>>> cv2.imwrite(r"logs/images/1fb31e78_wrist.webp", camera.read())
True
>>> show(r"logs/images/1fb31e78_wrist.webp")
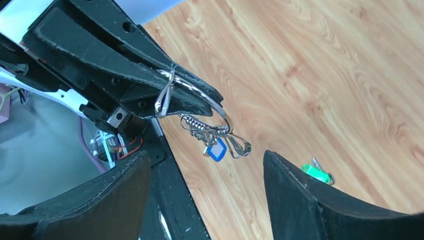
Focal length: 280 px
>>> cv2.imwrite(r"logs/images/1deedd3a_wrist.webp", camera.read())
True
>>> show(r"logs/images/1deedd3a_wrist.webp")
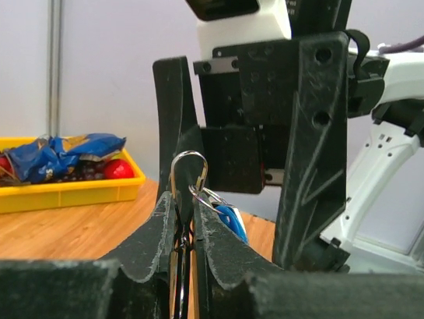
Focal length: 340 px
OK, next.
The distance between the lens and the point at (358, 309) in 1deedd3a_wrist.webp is 33 mm.
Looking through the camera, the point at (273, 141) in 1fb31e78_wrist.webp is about 508 mm away.
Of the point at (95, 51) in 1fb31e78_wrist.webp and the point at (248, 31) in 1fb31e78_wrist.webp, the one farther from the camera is the point at (248, 31) in 1fb31e78_wrist.webp.
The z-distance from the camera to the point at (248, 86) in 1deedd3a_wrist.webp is 207 mm.
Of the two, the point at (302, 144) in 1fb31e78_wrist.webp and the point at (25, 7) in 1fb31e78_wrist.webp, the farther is the point at (302, 144) in 1fb31e78_wrist.webp.
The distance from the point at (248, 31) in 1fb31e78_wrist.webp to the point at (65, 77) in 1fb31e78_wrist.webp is 482 mm.
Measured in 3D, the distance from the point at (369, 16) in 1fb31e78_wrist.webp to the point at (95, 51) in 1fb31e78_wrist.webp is 555 mm.
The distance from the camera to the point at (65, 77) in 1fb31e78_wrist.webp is 194 mm.
